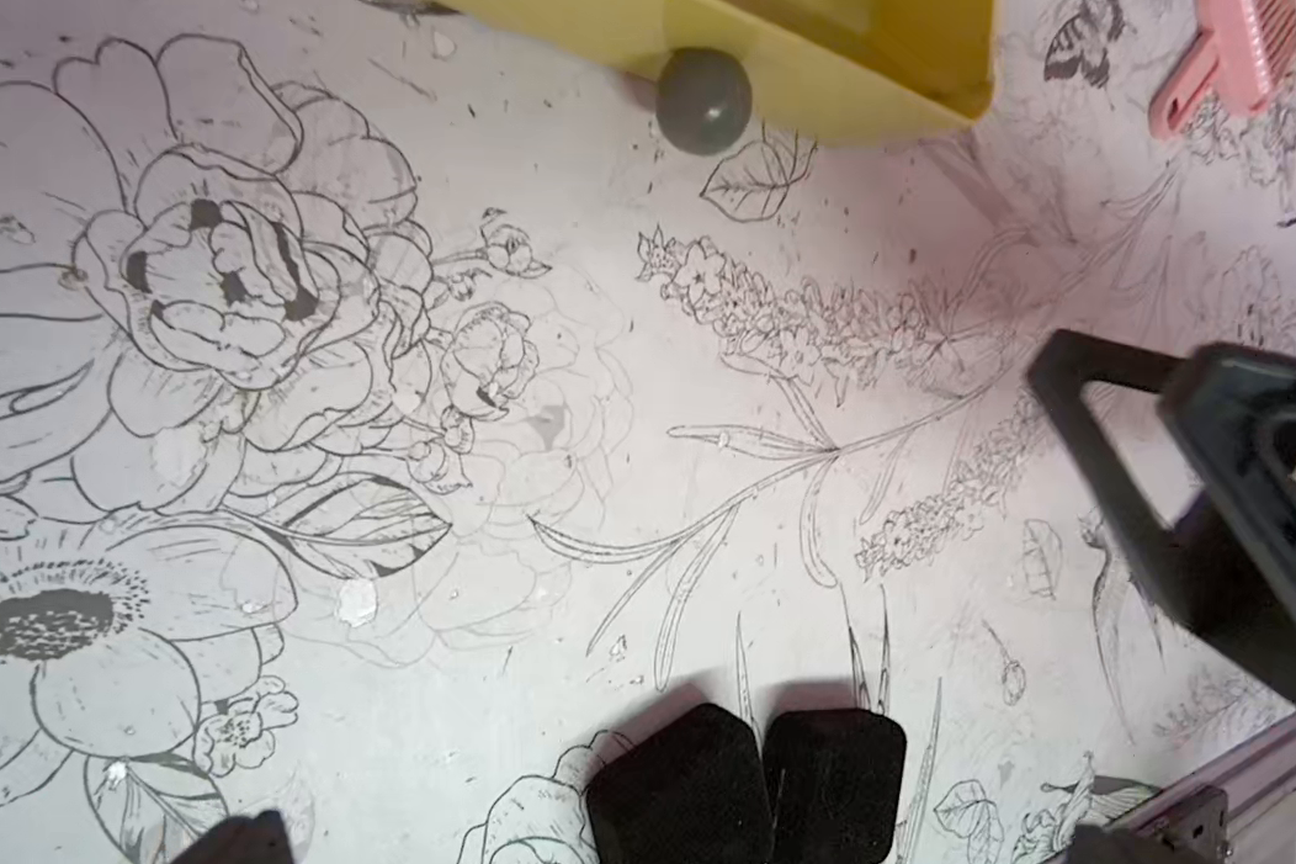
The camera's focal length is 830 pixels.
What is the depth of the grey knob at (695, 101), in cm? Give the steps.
Real size ≈ 2.6 cm
Opposite edges: (657, 101), (752, 101)
Size in pixels = 752 − 657 = 95 px
Distance from the camera = focal length × real size / size in pixels = 830 × 2.6 / 95 = 22.7 cm
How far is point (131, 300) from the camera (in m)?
0.192
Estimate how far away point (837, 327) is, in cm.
32.3
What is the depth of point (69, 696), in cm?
18.9
